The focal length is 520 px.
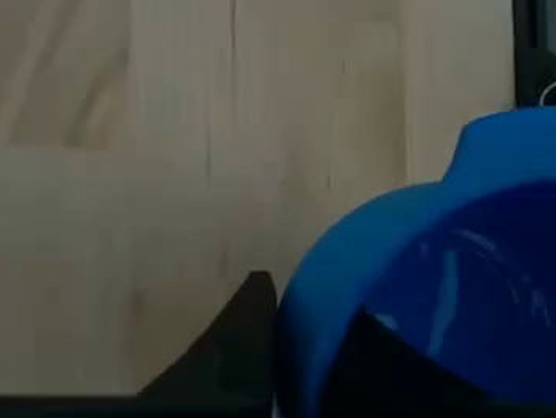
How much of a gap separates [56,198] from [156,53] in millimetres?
47

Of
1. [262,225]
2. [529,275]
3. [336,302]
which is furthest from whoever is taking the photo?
[262,225]

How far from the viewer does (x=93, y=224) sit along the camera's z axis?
0.407ft

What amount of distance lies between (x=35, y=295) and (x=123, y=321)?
2.2cm

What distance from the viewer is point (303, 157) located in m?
0.156

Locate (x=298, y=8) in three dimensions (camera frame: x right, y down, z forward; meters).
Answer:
(0.006, -0.061, 0.159)

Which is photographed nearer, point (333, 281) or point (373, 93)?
point (333, 281)

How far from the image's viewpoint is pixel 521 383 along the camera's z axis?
0.126 meters

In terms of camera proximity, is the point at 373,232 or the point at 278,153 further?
the point at 278,153

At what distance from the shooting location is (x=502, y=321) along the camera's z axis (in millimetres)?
128

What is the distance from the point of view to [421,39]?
185mm

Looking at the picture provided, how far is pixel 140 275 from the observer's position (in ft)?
0.424

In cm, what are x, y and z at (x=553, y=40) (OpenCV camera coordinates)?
(11.2, -6.9, 21.9)

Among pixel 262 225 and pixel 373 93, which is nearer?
pixel 262 225

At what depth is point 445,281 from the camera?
0.413 ft

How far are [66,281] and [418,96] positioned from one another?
13.0 cm

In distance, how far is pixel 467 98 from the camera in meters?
0.195

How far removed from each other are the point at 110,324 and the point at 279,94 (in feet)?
0.264

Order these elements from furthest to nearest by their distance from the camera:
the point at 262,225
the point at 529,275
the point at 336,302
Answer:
the point at 262,225 → the point at 529,275 → the point at 336,302

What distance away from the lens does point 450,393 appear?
2.43 inches

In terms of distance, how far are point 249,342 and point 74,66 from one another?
0.088 meters

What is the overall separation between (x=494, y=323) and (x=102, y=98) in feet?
0.365

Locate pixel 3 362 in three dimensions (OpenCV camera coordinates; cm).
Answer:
(-6.2, 3.5, 11.2)
